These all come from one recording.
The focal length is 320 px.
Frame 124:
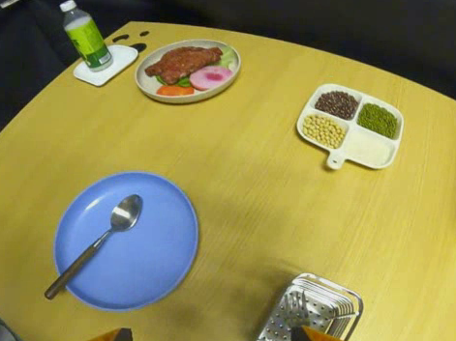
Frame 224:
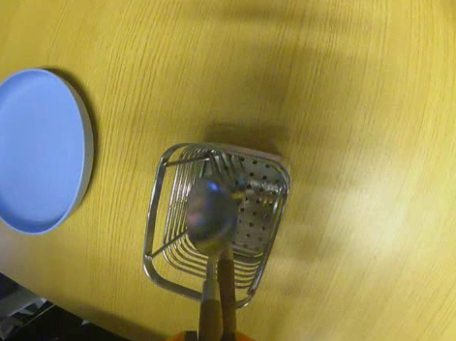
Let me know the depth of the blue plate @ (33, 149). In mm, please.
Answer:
Close to 315 mm.
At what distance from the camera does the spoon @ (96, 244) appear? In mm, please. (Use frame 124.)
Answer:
Estimated at 369 mm.
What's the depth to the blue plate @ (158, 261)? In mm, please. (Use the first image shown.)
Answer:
It's about 360 mm away.
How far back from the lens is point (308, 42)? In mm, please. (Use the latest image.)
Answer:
I'd estimate 246 mm.
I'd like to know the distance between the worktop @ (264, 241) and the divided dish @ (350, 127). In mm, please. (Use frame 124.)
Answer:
Somewhere around 240 mm.
